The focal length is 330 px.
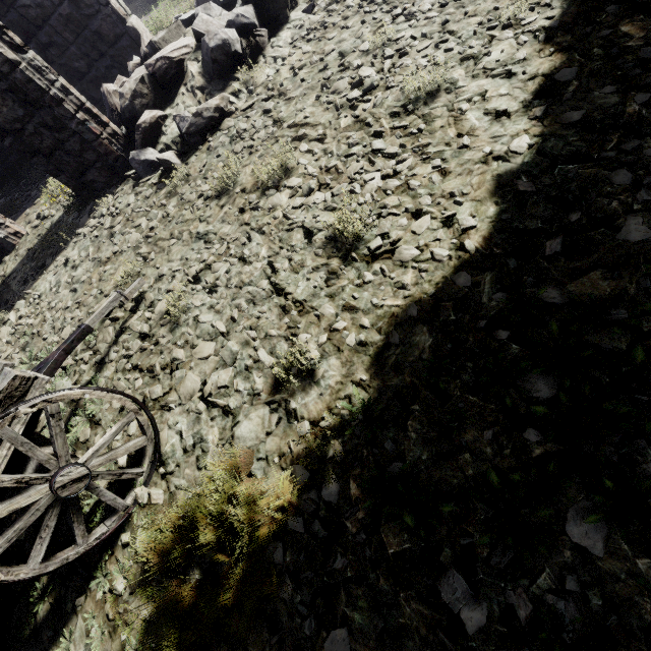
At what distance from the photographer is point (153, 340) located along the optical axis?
3340 mm

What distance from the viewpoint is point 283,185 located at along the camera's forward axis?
3.45m

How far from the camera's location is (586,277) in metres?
1.91

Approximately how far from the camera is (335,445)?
2113 mm

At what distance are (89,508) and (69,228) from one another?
437cm

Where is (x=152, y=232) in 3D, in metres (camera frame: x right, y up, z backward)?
(-2.26, 1.21, -4.24)

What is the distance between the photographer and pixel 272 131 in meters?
4.01

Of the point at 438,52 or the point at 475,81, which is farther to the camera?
the point at 438,52

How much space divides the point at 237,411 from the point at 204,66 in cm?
514

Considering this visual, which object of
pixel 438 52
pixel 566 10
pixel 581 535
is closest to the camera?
pixel 581 535

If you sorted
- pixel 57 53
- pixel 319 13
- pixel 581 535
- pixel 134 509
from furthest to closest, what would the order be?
pixel 57 53, pixel 319 13, pixel 134 509, pixel 581 535

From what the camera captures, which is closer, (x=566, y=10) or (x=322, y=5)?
(x=566, y=10)

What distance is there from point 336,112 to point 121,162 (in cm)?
369

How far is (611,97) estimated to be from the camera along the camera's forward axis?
2309mm

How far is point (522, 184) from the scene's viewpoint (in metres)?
2.28

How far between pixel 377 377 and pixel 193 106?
5012 mm

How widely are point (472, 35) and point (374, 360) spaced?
3467 mm

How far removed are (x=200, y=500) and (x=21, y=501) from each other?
42.1 inches

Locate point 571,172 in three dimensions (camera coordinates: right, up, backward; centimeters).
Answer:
(164, 103, -218)

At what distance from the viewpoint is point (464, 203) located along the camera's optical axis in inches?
96.8

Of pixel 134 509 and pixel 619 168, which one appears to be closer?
pixel 619 168

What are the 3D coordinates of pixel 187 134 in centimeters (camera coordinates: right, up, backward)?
(-194, 268, -457)

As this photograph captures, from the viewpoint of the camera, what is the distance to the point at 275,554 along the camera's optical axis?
2002 millimetres
